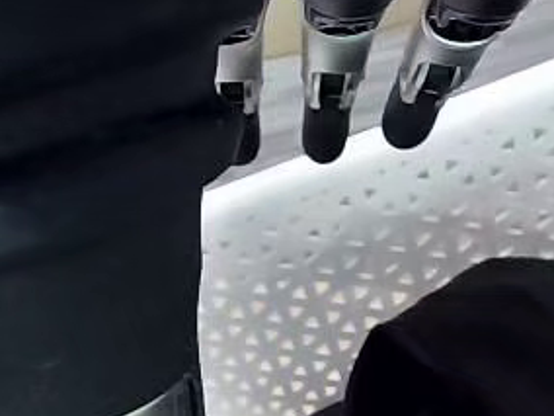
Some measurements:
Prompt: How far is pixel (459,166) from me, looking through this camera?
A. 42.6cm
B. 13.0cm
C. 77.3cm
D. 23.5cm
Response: D

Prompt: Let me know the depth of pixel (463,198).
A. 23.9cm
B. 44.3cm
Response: A

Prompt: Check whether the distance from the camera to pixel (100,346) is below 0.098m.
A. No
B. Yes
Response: B

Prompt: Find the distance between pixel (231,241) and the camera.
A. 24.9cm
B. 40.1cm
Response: A

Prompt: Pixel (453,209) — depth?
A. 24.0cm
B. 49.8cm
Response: A

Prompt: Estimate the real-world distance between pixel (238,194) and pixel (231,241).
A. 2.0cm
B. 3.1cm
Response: A

